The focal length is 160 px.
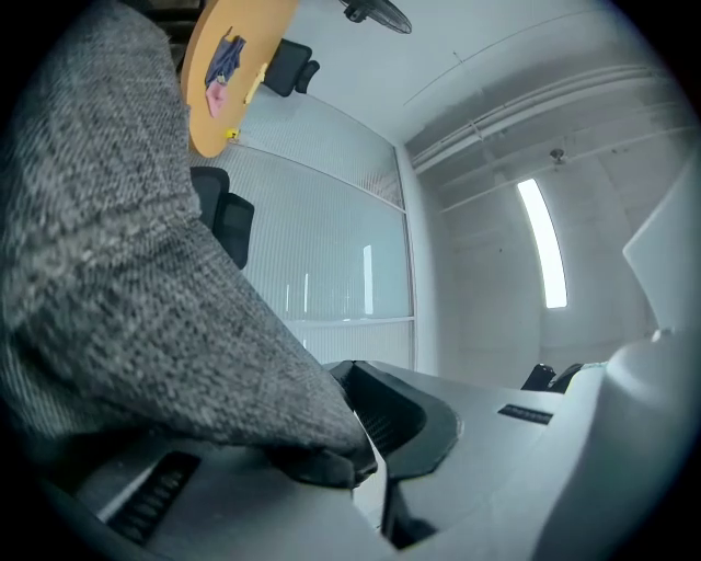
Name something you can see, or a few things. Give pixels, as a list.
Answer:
- grey weave (119, 264)

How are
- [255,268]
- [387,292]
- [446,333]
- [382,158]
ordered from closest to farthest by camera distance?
[255,268] < [387,292] < [382,158] < [446,333]

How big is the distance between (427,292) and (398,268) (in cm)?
49.1

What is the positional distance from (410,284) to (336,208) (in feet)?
3.139

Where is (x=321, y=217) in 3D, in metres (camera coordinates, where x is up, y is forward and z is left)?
(0.420, 1.076, 0.205)

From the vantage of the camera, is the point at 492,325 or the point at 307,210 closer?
the point at 307,210

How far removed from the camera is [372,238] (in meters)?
1.330

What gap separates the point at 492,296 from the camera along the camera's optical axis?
5.893ft

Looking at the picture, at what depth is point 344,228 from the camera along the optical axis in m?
1.176

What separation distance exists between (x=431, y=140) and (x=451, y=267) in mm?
1925

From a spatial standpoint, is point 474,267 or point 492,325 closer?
point 492,325

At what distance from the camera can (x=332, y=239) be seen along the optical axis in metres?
1.106

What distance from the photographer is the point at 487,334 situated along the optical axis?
1.779 m

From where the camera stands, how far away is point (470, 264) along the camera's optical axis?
205.5 centimetres

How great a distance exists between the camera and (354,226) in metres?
1.232

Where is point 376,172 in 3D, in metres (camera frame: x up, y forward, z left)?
(1.081, 1.498, -0.249)

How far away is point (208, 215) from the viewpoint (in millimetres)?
520

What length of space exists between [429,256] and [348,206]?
113.5 cm
